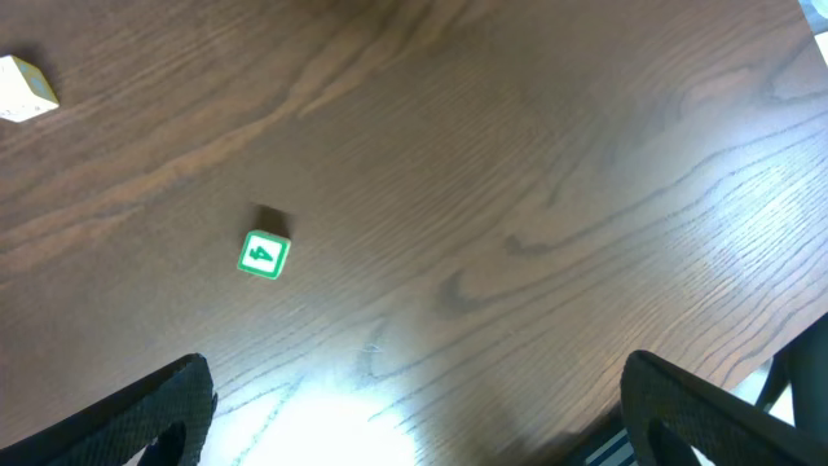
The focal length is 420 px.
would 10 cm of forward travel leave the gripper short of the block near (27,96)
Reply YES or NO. YES
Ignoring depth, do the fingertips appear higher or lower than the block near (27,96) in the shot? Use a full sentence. The fingertips are lower in the shot.
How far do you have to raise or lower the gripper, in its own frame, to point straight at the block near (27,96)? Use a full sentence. The up/down offset of the block near (27,96) from the tool axis, in the gripper's frame, is 3.8 cm up.
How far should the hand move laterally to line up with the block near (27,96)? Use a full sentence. Relative to the jaws, the side-to-side position of the block near (27,96) is 25.7 cm left.
